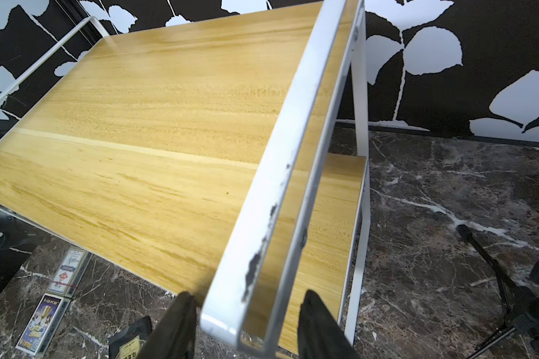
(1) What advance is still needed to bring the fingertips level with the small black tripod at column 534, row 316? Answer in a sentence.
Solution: In the pointing direction, the distance still to close between the jaws and the small black tripod at column 534, row 316 is 9.0 centimetres.
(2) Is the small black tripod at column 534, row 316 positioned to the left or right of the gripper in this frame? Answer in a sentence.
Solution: The small black tripod at column 534, row 316 is positioned to the gripper's right.
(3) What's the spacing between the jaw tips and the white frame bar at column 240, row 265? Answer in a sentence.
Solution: Measured at the fingertips, my distance to the white frame bar at column 240, row 265 is 3.3 centimetres.
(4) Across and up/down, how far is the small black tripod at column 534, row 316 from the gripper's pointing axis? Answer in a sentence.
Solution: To center the small black tripod at column 534, row 316 on the tool axis, the gripper moves 26.9 centimetres right and 14.5 centimetres down.
